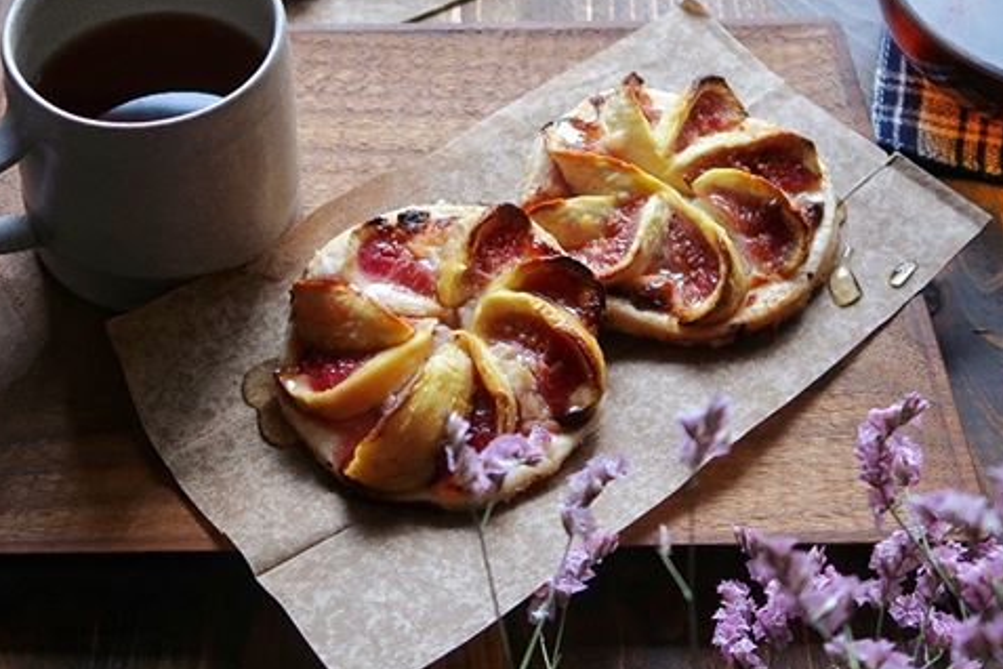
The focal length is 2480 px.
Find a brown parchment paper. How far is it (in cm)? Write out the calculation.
Pixel: (432, 556)
Edge pixels: (217, 524), (911, 165)
Span in the image = √((911 - 217)² + (524 - 165)²) = 781 px
True span ≈ 22.7 cm
Distance = focal length × true span / span in the image = 2480 × 22.7 / 781 = 72.1 cm
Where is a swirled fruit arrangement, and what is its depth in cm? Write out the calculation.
Pixel: (442, 348)
Edge pixels: (278, 390), (602, 306)
Span in the image = √((602 - 278)² + (390 - 306)²) = 335 px
True span ≈ 9.6 cm
Distance = focal length × true span / span in the image = 2480 × 9.6 / 335 = 71.1 cm
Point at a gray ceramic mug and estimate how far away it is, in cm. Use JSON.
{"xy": [148, 165], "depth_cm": 69.5}
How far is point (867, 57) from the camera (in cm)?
84.8
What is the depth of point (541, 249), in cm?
73.7
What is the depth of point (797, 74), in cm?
82.7
